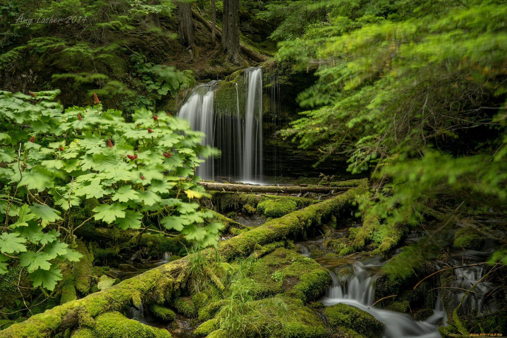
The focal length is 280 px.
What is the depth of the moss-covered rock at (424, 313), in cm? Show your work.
Edges: (414, 319), (432, 309)
Actual size ≈ 25.7 cm
Size in pixels = √((432 - 414)² + (319 - 309)²) = 21 px
Depth = focal length · actual size / size in pixels = 280 · 25.7 / 21 = 342.7 cm
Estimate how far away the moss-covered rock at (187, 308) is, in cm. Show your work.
Edges: (174, 306), (194, 306)
Actual size ≈ 24.6 cm
Size in pixels = 194 - 174 = 20 px
Depth = focal length · actual size / size in pixels = 280 · 24.6 / 20 = 344.4 cm
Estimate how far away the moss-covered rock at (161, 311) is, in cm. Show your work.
Edges: (148, 306), (175, 318)
Actual size ≈ 34.6 cm
Size in pixels = √((175 - 148)² + (318 - 306)²) = 30 px
Depth = focal length · actual size / size in pixels = 280 · 34.6 / 30 = 322.9 cm
